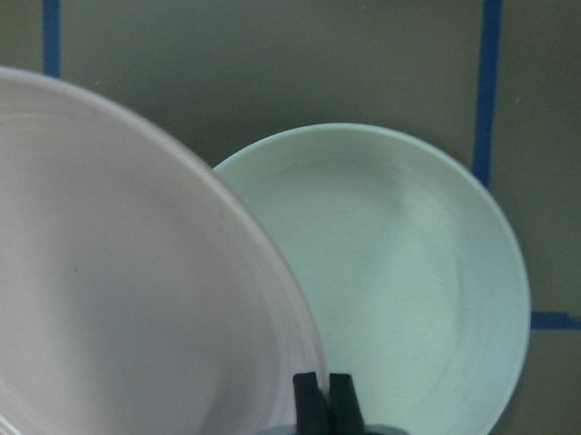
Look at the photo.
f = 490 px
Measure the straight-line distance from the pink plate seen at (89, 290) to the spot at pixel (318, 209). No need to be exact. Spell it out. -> five inches
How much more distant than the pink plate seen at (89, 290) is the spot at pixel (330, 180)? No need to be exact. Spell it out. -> four inches
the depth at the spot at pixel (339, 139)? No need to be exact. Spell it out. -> ten inches
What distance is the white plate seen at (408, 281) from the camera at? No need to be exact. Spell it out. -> eleven inches
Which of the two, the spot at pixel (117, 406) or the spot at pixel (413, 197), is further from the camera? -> the spot at pixel (413, 197)
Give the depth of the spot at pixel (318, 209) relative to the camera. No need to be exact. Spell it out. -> eleven inches
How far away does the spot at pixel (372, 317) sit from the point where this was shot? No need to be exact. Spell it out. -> eleven inches
